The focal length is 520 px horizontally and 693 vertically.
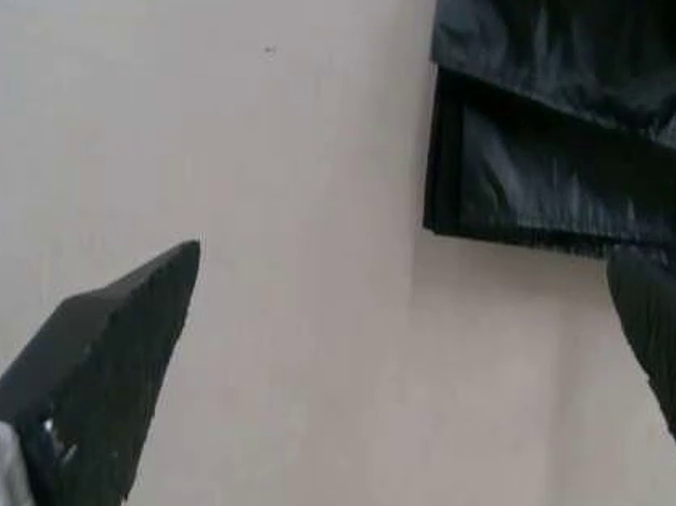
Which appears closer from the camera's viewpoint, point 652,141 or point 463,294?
point 652,141

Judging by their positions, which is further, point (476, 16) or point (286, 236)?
point (286, 236)

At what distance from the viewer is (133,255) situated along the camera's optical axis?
45.3 cm

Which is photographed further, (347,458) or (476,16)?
(347,458)

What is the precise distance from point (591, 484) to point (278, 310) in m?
0.323

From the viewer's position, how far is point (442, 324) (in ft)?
1.520

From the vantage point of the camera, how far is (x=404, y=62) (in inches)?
16.87

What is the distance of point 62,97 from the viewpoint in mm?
433

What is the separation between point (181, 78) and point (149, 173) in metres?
0.065

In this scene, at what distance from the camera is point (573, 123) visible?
0.389 meters

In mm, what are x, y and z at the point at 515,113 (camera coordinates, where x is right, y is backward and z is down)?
(134, -387, -78)

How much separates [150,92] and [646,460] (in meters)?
0.514

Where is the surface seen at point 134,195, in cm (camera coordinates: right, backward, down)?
(-16.9, -44.5, -3.6)

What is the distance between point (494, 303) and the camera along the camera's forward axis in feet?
1.511

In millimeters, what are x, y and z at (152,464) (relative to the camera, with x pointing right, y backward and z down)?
(-169, -483, 146)

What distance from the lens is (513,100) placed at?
386 mm

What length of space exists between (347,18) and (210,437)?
0.301 metres

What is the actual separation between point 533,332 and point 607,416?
0.323 ft

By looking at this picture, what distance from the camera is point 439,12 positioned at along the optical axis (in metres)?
0.377

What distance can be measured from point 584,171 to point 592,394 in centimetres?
17.3

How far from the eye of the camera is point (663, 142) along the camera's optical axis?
391 millimetres
